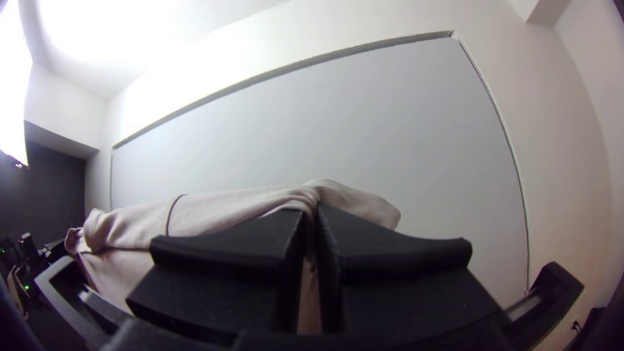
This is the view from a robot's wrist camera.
The depth at pixel x=446, y=221 is 55.3cm.
The camera is separated from pixel x=462, y=142 by 59.4cm.
By my estimate, pixel x=247, y=65 is 80.6cm from the camera.
The estimated depth of pixel x=169, y=281 from the camera is 3.3cm.
